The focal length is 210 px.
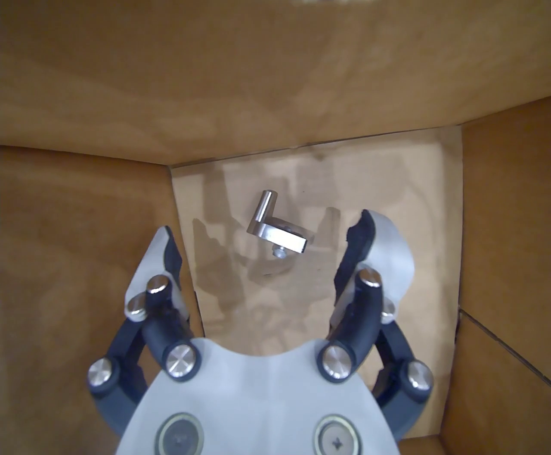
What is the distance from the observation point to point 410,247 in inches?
5.90

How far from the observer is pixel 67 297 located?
3.15 inches

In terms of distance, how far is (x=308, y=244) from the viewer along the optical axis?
159mm

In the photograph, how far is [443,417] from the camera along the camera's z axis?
17.6 cm

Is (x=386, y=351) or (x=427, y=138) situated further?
(x=427, y=138)

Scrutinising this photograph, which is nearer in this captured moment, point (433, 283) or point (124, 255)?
point (124, 255)

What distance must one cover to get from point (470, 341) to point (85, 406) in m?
0.249

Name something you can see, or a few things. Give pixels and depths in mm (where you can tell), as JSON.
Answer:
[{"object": "cardboard box", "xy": [275, 86]}, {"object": "shiny L-shaped metal bracket", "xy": [277, 232], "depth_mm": 137}]

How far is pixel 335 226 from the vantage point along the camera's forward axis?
0.154m

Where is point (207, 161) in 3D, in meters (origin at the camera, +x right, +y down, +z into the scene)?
(-0.047, -0.044, 0.156)

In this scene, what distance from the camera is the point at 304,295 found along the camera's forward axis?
0.551 ft

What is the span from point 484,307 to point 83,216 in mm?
251

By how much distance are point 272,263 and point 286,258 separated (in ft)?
0.040

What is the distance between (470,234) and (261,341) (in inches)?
7.41

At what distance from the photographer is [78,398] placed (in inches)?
2.98

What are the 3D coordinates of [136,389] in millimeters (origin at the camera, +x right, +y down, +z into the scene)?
(-44, 57, 64)

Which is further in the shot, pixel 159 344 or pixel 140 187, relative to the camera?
pixel 140 187

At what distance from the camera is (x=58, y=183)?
0.081 metres
